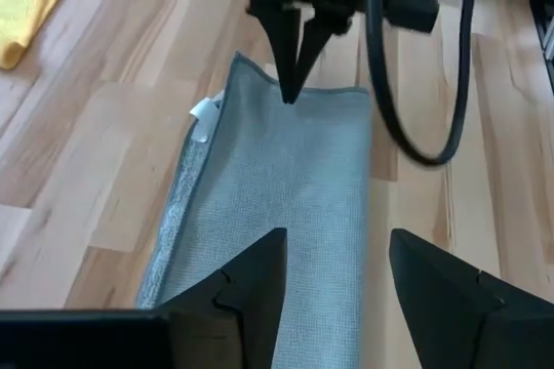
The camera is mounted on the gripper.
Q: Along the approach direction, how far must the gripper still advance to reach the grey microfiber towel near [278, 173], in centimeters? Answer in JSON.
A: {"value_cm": 16.1}
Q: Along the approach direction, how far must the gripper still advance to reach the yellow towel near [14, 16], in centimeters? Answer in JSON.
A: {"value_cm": 21.8}
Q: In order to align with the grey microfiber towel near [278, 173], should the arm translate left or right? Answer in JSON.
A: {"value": "left"}
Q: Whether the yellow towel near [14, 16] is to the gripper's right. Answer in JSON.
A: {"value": false}
